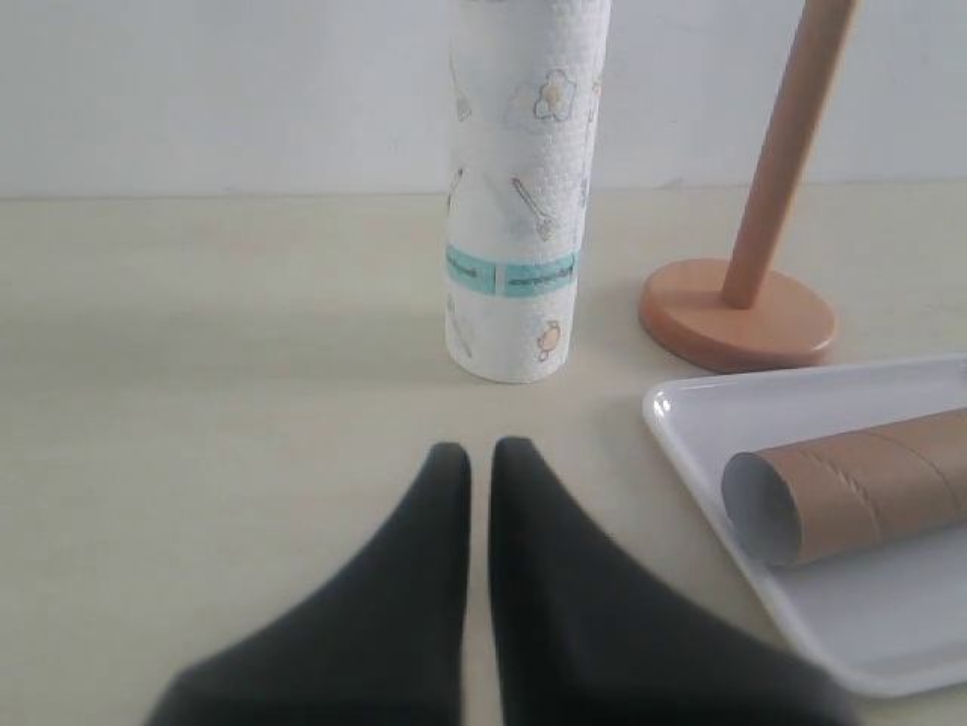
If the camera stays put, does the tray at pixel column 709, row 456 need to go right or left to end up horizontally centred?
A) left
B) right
A
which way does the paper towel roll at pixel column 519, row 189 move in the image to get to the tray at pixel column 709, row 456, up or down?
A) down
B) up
A
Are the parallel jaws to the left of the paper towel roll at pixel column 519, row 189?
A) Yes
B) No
A
